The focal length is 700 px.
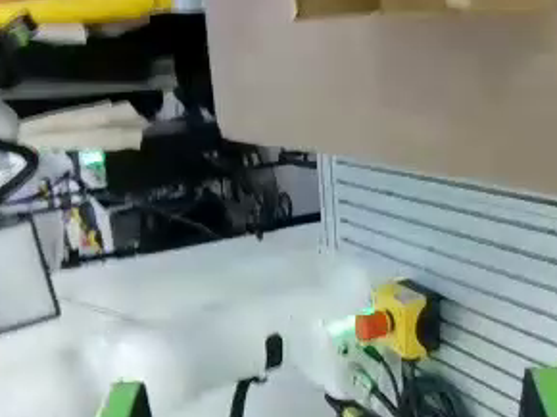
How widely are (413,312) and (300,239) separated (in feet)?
1.741

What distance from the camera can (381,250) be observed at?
0.957m

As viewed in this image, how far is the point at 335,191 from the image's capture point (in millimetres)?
1047

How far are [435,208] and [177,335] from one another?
34.7cm

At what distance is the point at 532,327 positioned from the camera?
705mm

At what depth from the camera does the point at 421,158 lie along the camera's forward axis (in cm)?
61.9

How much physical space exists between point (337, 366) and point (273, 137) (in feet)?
1.079

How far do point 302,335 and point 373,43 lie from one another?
429 millimetres

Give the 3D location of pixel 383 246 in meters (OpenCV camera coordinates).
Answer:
(0.143, 0.053, 0.949)

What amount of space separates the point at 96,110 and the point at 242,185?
1174 mm

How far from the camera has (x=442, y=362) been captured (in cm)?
86.8

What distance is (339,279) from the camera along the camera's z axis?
0.977 m

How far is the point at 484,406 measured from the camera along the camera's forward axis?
80.1cm

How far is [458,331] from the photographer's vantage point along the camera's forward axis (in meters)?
0.830

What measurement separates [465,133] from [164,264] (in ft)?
2.634

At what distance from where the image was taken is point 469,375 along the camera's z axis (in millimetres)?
820

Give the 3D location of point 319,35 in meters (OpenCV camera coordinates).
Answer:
(0.044, -0.191, 0.752)

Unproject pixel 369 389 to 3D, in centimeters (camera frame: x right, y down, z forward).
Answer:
(12.4, 25.1, 93.6)
